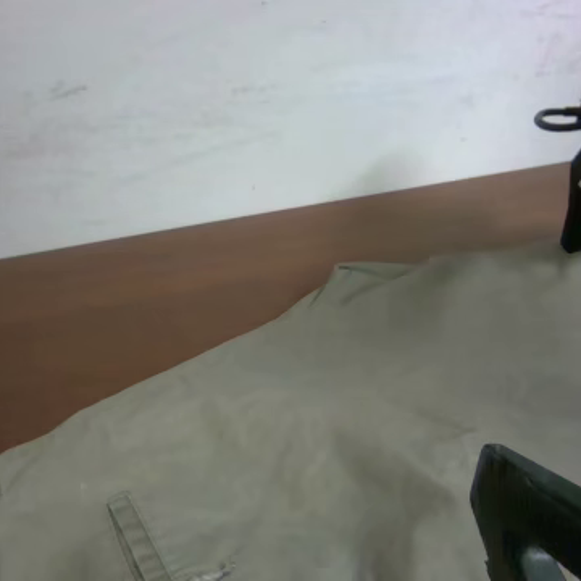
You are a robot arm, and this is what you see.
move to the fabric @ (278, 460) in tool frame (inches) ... 1.3 to the right, 6.1 down, 6.5 forward
